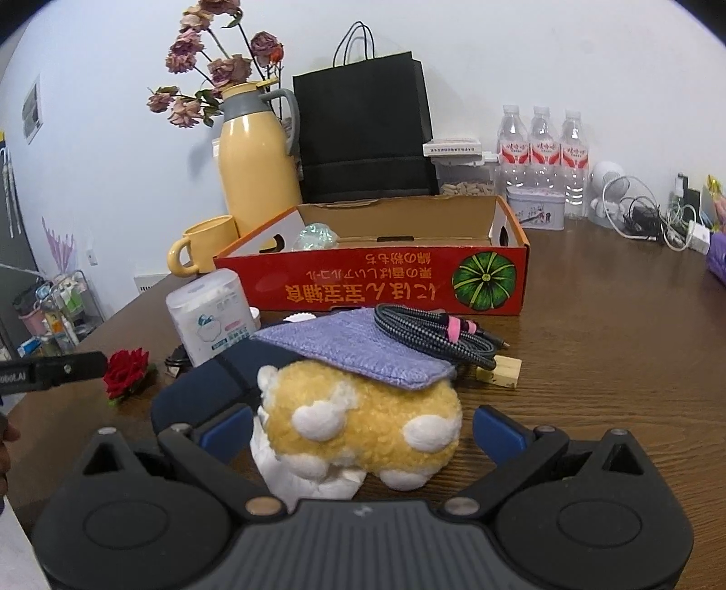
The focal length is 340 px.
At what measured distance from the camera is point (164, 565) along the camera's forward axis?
1.37 inches

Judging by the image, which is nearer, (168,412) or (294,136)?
(168,412)

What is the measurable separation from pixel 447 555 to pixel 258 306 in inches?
14.19

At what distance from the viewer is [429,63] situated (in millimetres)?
522

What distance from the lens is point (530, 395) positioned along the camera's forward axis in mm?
215

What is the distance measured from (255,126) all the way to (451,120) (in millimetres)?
387

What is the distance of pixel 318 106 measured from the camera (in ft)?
1.811

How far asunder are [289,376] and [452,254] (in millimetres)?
190

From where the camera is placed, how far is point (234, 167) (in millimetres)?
502

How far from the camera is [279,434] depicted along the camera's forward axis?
5.81 inches

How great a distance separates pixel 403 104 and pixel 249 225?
349 millimetres

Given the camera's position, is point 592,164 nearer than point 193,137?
Yes

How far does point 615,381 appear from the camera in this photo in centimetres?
20.6

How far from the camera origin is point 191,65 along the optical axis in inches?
19.17

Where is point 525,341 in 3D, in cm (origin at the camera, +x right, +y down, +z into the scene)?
(13.8, 1.2, 26.6)

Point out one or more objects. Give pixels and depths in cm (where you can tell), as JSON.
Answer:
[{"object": "yellow plush toy", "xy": [363, 429], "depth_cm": 14.7}, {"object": "braided cable", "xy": [435, 336]}, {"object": "purple cloth", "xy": [354, 347], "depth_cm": 16.4}]

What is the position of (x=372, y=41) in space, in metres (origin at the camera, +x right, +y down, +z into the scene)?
(0.017, -0.579, 0.501)

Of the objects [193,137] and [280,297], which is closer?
[280,297]
